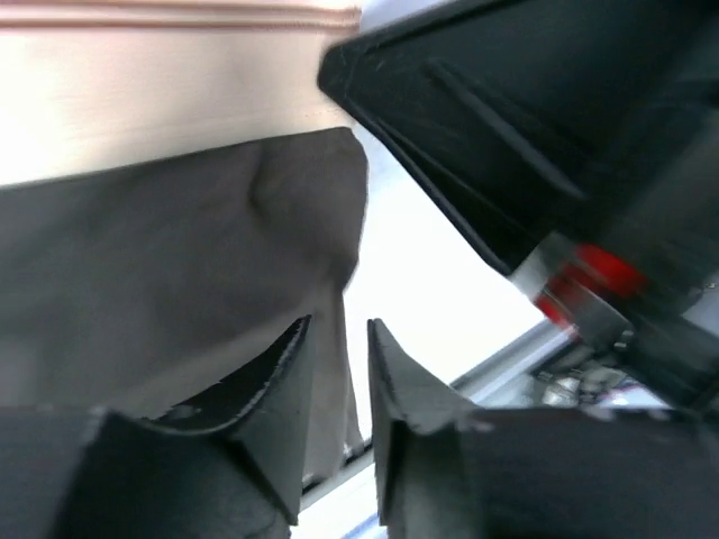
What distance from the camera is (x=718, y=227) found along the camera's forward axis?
0.07m

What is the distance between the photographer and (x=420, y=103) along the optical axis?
0.11 metres

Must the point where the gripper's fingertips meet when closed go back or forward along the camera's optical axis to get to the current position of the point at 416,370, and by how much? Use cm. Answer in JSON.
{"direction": "back", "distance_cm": 5.2}

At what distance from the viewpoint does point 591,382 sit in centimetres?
35.3

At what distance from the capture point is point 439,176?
0.11 meters

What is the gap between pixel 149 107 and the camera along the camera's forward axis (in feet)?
0.40

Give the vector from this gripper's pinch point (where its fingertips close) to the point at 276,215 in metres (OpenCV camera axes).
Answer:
(-0.024, -0.039, 0.011)

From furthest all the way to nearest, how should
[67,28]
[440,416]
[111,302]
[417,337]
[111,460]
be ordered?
1. [417,337]
2. [111,302]
3. [67,28]
4. [440,416]
5. [111,460]

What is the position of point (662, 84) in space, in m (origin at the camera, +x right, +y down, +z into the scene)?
(0.050, -0.031, 0.072)

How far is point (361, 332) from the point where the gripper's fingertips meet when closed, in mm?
61

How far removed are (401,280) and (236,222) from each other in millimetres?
82

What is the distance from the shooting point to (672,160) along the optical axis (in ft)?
0.24

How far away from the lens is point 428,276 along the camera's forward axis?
211 mm

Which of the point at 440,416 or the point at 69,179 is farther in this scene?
the point at 69,179

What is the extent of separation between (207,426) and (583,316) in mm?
74

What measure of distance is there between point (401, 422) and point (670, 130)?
0.211ft

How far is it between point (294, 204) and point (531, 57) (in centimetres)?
9.3

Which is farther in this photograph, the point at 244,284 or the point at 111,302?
the point at 244,284

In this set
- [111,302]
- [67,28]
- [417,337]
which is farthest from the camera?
[417,337]

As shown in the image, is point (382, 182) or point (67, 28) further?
point (382, 182)

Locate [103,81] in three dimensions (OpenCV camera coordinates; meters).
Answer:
(-0.065, -0.050, 0.112)

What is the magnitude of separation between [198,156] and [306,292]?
0.07 meters

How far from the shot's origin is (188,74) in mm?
120

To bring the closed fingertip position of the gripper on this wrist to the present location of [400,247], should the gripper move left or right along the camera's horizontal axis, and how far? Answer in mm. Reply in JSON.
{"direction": "right", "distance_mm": 24}

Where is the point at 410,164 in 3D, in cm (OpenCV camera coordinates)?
(1.4, -2.9, 11.6)

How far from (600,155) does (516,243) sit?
0.03 m

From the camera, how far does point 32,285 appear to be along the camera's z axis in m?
0.13
